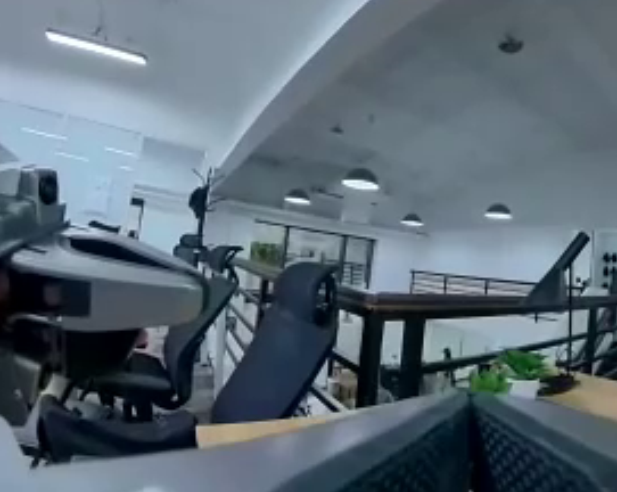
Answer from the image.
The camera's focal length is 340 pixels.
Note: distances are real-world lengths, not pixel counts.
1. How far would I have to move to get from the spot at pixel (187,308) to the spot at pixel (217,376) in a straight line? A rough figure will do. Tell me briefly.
Straight line: 8 feet.
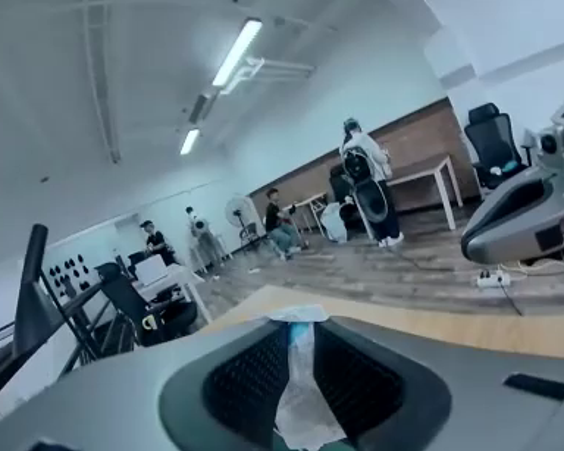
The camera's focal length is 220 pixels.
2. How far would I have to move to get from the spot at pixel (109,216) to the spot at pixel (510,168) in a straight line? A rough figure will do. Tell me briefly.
Straight line: 23 feet.
